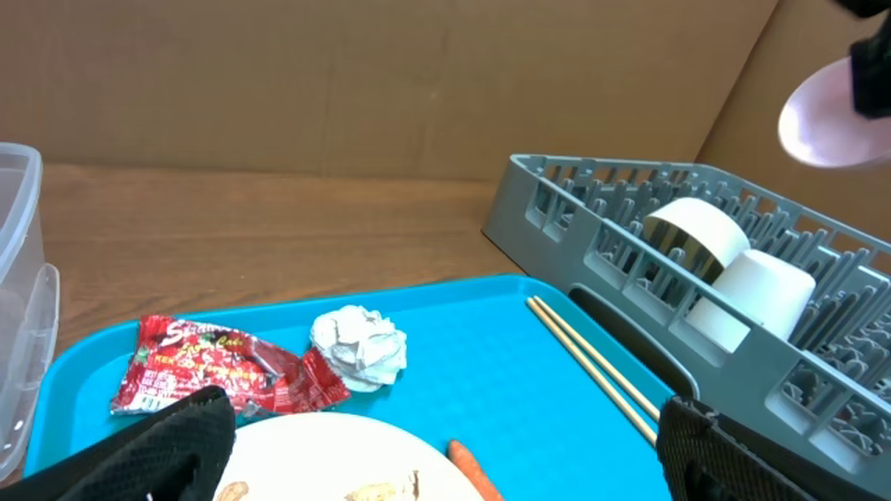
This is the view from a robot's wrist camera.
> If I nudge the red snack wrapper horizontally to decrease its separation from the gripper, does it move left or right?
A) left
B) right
B
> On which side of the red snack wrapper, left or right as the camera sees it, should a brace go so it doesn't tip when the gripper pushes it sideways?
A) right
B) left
B
